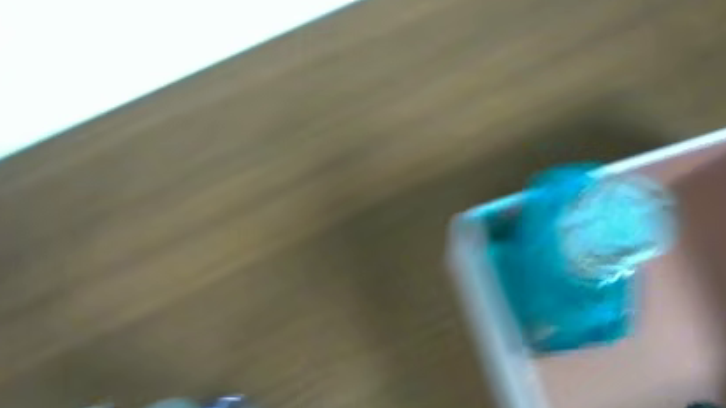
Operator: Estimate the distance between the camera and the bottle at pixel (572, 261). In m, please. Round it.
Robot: Roughly 0.20m from the viewpoint.
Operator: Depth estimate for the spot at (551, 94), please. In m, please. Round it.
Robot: That's 0.39m.
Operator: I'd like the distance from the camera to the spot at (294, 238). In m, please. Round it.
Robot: Maybe 0.38m.
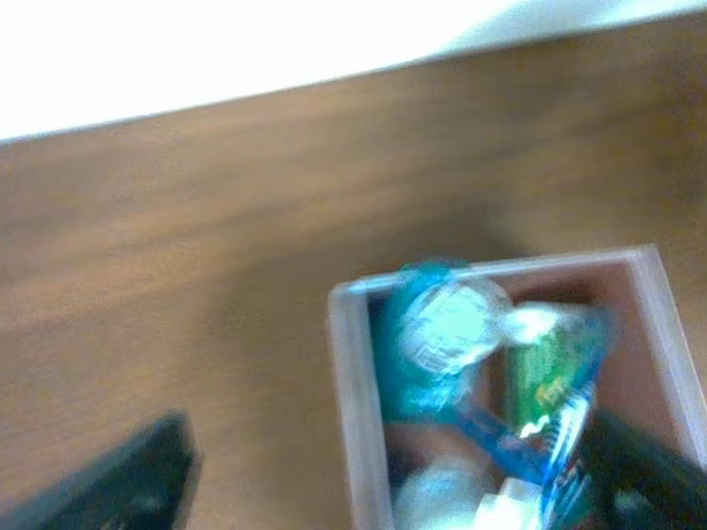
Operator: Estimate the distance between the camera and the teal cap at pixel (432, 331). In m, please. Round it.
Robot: Roughly 0.17m from the viewpoint.
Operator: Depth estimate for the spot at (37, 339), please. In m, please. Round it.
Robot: That's 0.34m.
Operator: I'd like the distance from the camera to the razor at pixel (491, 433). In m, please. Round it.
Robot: Maybe 0.33m.
